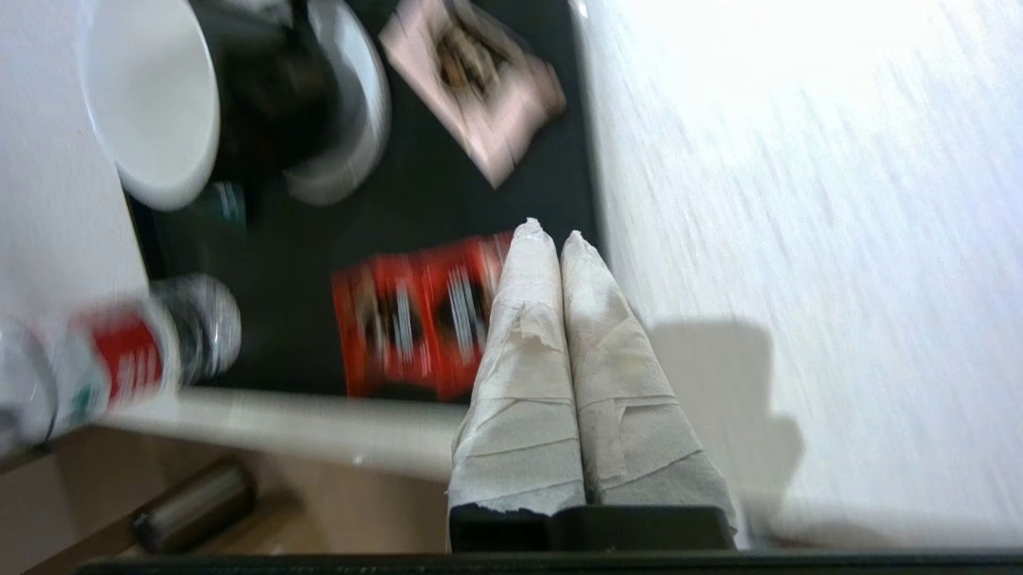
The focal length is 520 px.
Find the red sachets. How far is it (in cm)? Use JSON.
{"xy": [408, 319], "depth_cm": 29.3}
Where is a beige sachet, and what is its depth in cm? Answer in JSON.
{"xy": [479, 103], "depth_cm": 24.6}
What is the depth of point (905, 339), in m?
0.190
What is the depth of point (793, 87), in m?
0.191
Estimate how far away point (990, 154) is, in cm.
16.9
